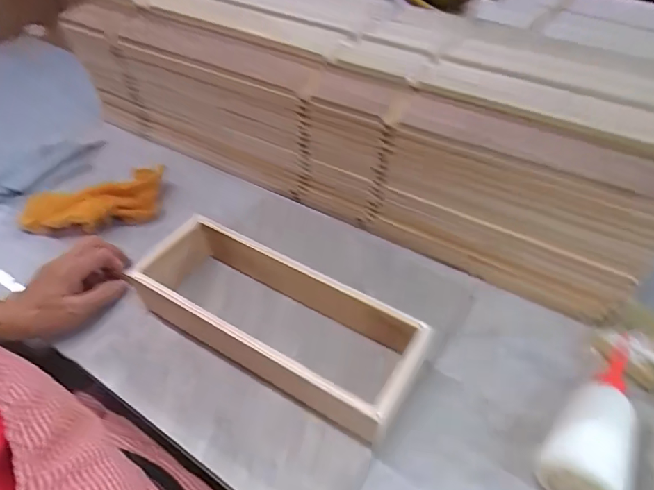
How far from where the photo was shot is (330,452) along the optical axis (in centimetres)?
38.1

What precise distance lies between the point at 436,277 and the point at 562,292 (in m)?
0.14

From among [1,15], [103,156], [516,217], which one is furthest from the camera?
[1,15]

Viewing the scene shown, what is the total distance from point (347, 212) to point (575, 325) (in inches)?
11.55

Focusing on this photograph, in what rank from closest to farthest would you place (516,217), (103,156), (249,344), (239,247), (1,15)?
(249,344), (516,217), (239,247), (103,156), (1,15)

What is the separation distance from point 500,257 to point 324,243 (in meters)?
0.24

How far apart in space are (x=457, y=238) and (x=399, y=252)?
8.2cm

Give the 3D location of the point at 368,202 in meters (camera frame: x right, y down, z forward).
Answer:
(0.050, -0.050, 0.534)

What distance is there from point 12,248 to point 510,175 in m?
0.57

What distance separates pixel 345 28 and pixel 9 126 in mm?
591

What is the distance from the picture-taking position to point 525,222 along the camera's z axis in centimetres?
43.3

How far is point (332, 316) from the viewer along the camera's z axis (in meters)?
0.47

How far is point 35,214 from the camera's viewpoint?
0.59 metres

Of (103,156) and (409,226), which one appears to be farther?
(103,156)

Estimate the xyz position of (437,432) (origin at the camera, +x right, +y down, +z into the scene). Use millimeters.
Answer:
(100, 169, 392)

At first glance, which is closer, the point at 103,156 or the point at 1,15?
the point at 103,156

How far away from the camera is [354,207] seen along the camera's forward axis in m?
0.55

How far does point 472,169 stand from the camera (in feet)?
1.39

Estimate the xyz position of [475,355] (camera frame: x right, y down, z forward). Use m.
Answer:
(0.154, 0.113, 0.448)

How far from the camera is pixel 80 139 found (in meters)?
0.72

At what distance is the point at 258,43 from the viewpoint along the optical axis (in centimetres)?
55.2

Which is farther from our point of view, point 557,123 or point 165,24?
point 165,24

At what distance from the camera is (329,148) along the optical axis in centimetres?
51.1
